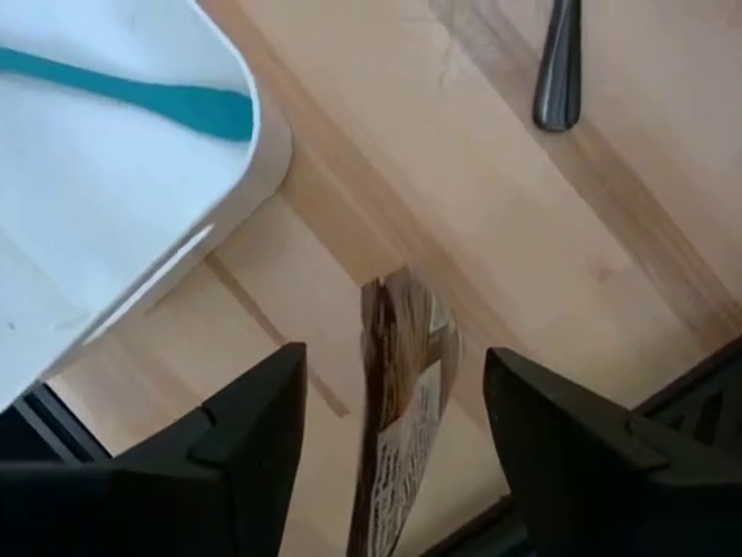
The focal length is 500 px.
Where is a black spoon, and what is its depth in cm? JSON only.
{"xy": [558, 82], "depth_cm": 18.6}
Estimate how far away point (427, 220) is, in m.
0.20
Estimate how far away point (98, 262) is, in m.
0.21
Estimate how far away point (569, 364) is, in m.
0.20
